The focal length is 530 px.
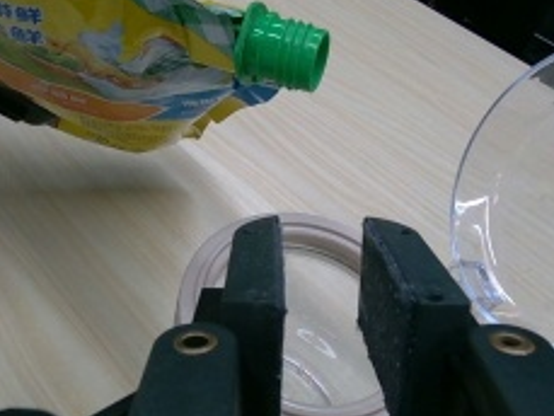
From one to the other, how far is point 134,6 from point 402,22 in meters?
0.490

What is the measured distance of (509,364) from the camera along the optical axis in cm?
6.7

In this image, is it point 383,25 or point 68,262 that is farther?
point 383,25

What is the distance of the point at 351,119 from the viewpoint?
409 millimetres

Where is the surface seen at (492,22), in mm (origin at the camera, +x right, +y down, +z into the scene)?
(755, -648, 1863)

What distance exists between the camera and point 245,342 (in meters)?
0.076

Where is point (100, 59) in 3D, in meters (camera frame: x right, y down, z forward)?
(-0.047, -0.039, 0.140)

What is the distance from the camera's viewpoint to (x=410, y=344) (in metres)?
0.077

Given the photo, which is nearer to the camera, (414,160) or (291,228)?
(291,228)

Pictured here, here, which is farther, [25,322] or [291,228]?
[25,322]

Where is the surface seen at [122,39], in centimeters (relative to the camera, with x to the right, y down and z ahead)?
(-3.9, -4.2, 13.2)

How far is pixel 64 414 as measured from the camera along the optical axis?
0.691 ft

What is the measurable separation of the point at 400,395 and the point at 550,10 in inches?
78.85

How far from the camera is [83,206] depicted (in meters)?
0.290

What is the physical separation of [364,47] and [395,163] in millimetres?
168

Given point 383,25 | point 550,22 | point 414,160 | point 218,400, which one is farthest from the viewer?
point 550,22

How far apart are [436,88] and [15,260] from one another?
37.4 cm

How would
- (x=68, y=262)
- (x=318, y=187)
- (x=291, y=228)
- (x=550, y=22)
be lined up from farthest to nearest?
(x=550, y=22)
(x=318, y=187)
(x=68, y=262)
(x=291, y=228)

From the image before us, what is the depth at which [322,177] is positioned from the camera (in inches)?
13.87

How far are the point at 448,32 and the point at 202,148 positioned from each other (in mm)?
359

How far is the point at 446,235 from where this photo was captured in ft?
1.112

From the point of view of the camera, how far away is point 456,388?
75 mm

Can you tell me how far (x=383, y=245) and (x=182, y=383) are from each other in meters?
0.049
